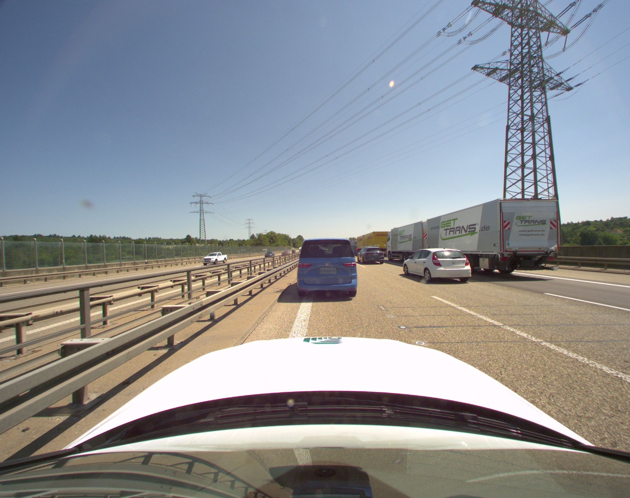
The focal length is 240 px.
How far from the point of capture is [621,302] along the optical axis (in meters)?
6.08

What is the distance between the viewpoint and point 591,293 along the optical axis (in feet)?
24.0

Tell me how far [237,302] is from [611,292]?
11.3 metres

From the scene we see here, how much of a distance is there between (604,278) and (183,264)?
46475 mm

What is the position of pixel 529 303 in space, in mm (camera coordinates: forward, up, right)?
(6168, -1444, 5498)

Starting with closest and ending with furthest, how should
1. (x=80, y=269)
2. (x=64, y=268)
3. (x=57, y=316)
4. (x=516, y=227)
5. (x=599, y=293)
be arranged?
(x=57, y=316) < (x=599, y=293) < (x=516, y=227) < (x=64, y=268) < (x=80, y=269)

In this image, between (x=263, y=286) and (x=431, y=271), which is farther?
(x=431, y=271)

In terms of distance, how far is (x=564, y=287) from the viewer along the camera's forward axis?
8375mm

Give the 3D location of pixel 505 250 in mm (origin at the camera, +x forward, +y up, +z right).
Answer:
(10578, -126, 8346)

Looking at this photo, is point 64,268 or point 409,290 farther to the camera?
point 64,268

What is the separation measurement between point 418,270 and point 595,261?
445 inches

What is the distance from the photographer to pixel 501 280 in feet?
34.4

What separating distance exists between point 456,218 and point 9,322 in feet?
55.0

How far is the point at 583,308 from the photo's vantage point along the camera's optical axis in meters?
5.62

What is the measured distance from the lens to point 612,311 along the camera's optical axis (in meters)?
5.31

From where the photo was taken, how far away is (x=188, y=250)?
4177 cm

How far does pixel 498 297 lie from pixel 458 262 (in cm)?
297

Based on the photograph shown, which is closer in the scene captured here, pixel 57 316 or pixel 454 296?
pixel 57 316

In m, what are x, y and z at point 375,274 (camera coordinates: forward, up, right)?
(13.92, -1.54, 3.29)

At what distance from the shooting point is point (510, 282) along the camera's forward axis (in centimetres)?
972

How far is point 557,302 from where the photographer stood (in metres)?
6.26

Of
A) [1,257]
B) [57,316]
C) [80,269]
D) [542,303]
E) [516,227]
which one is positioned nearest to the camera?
[57,316]

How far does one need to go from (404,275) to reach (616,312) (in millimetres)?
8178
